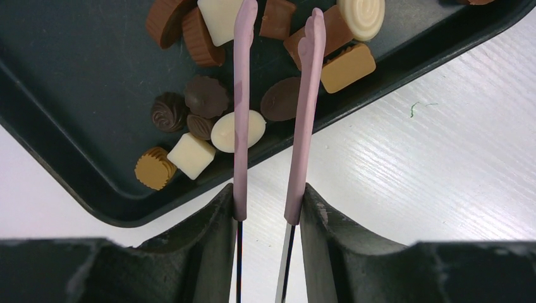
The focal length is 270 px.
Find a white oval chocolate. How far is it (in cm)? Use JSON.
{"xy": [361, 12], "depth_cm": 15.1}
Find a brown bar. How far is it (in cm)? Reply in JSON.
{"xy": [339, 36], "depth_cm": 15.5}
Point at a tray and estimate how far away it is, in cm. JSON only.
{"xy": [86, 69], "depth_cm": 20.1}
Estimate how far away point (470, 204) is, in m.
0.204
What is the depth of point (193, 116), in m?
0.188
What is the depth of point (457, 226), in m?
0.212
